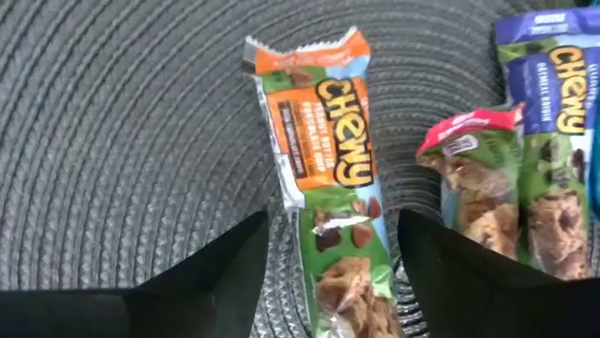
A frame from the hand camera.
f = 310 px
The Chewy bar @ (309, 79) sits 4.9 cm from the gripper's fingertips.
